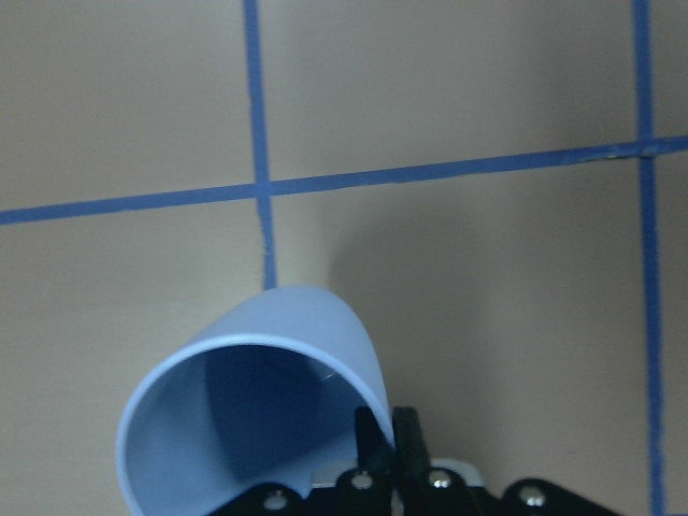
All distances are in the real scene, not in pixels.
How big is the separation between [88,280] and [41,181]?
7.6cm

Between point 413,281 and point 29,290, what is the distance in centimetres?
27.4

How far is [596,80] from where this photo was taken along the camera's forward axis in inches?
12.06

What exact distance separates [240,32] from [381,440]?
280mm

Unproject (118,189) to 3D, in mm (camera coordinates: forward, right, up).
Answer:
(346, -161, 46)

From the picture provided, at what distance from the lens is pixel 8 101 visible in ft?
1.14

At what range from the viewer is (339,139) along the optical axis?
327 millimetres

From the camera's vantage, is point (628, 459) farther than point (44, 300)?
No

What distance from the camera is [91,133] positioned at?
34.4 centimetres

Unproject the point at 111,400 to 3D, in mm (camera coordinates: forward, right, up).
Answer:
(361, -174, -104)

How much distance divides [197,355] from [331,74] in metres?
0.20

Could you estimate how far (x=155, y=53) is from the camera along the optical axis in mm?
333

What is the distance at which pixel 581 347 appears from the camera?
1.058ft

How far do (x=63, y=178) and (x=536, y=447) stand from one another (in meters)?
0.37

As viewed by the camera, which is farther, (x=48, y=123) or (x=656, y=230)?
(x=48, y=123)

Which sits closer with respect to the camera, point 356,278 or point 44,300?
point 356,278

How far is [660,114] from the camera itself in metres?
0.30

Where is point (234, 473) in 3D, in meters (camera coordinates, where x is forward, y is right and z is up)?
(0.198, -0.046, -0.086)

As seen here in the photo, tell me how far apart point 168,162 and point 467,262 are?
0.691 feet

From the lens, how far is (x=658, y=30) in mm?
300

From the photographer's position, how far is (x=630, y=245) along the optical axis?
313mm
